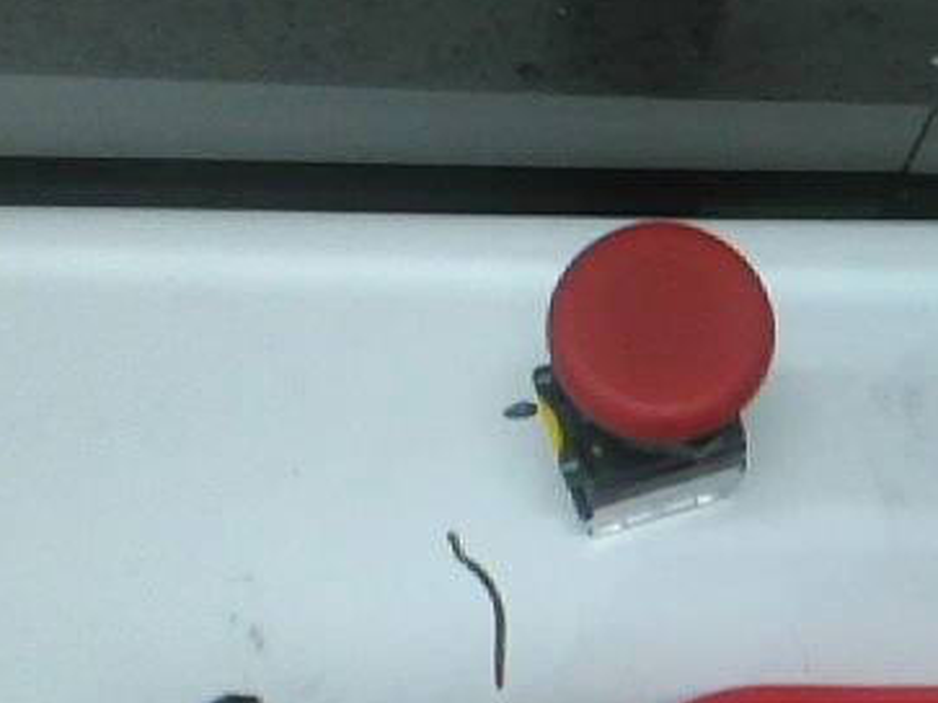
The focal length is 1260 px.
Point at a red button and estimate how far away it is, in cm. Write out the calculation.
Position in the image: (662, 316)
Edges: (549, 332), (773, 332)
Apparent size = 773 − 549 = 224 px
Physical size ≈ 3.8 cm
Depth = focal length × physical size ÷ apparent size = 1260 × 3.8 ÷ 224 = 21.4 cm
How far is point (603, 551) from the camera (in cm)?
27.4
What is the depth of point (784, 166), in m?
0.297
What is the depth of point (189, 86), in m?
0.255
